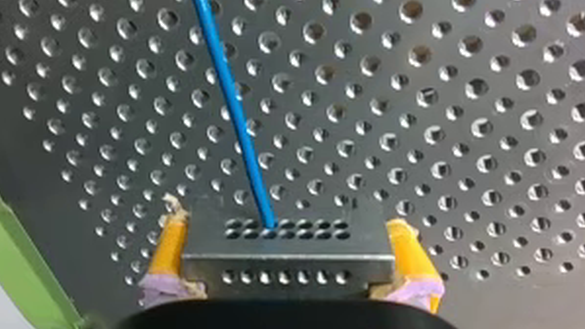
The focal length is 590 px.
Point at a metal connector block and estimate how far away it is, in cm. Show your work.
Location: (319, 257)
Edges: (184, 248), (390, 251)
Apparent span = sqrt((390 - 184)^2 + (251 - 248)^2) = 206 px
Physical span ≈ 4.0 cm
Depth = focal length * physical span / apparent span = 590 * 4.0 / 206 = 11.5 cm
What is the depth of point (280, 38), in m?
0.250
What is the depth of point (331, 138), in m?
0.275
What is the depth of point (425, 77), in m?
0.250
